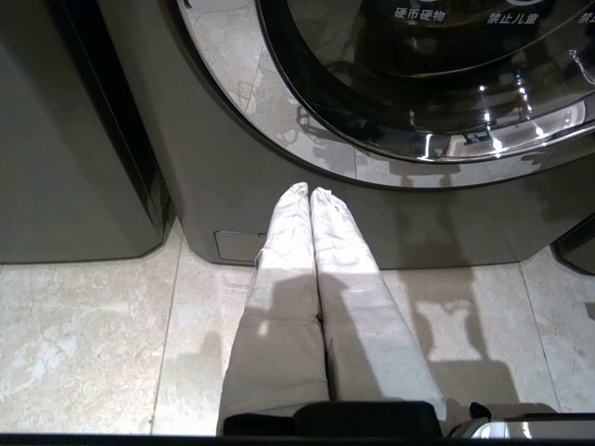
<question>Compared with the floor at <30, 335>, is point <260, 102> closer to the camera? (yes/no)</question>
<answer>Yes.</answer>
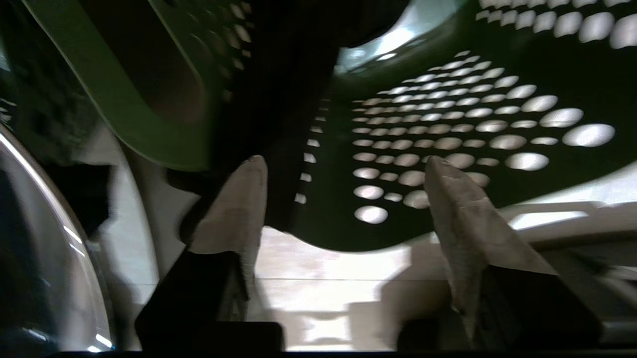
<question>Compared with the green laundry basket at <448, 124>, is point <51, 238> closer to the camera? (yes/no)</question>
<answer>Yes.</answer>
